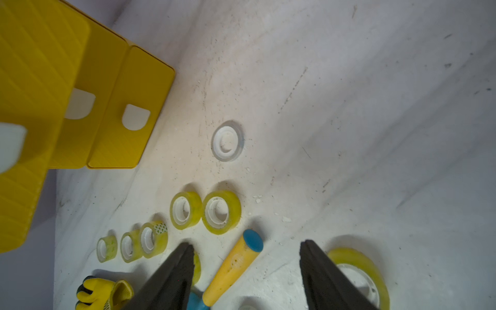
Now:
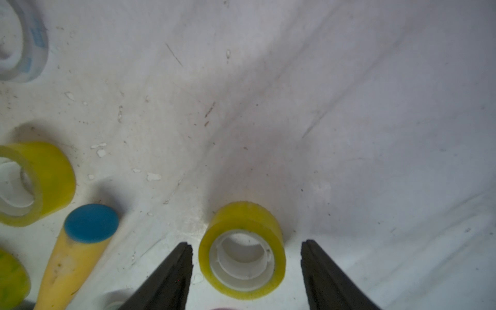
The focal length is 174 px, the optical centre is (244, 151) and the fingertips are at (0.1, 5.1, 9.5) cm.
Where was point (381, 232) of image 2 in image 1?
out of view
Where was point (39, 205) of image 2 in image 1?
[229, 224]
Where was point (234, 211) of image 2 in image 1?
[344, 252]
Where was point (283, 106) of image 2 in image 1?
[379, 185]
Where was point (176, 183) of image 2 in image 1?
[300, 226]
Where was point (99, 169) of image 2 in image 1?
[255, 209]
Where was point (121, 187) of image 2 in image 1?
[265, 222]
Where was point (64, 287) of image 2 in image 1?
[231, 277]
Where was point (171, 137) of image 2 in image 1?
[300, 197]
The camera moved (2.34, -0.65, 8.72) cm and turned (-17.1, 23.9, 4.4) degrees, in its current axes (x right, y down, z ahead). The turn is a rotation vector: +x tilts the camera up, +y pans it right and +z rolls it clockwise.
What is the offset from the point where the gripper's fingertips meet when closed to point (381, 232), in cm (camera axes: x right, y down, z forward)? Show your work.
In image 1: out of view, so can't triangulate
Depth ≈ 10.3 cm
Right of the camera ≈ 8.1 cm
Down from the camera ≈ 4.5 cm
Offset = (right, down, depth) - fingertips = (8.1, 4.5, 10.3) - (0.1, 5.1, 9.5) = (8.0, -0.6, 0.8) cm
Would closing now pinch that exact spot? no
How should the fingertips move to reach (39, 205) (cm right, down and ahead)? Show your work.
In image 1: (229, 224)
Lens distortion: small
Corrected for the turn = (229, 224) rotated by (17.1, -23.9, -4.4) degrees = (157, 177)
Shift in x = 157 - 39 = 118 px
Pixels from centre = 157 - 244 = -87 px
Depth = (focal length * move right - pixels from centre * move ahead) / shift = (174 * 2.34 - (-87) * 8.72) / 118 = (407.16 - (-758.64)) / 118 = 1165.8 / 118 = 9.9 cm
Right of the camera ≈ -11.7 cm
Down from the camera ≈ 2.9 cm
Offset = (right, down, depth) - fingertips = (-11.7, 2.9, 9.9) - (0.1, 5.1, 9.5) = (-11.8, -2.2, 0.4) cm
Would closing now pinch that exact spot? no
